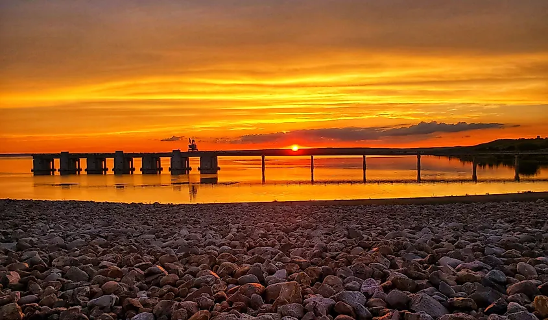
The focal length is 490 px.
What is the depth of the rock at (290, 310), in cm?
290.8
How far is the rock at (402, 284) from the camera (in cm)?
332.2
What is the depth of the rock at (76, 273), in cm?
385.4
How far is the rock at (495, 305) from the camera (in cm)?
291.0
